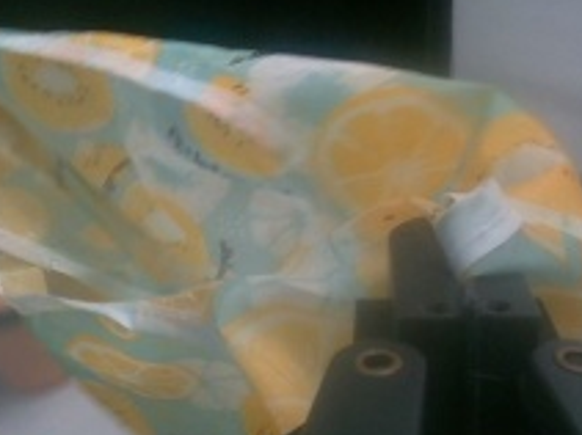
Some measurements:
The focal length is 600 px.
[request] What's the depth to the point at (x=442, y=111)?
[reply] 0.12 m
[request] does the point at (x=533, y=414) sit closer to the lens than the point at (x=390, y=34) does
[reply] yes
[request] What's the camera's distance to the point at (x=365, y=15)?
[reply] 1.56 m
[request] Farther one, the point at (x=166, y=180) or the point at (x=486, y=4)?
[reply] the point at (x=486, y=4)
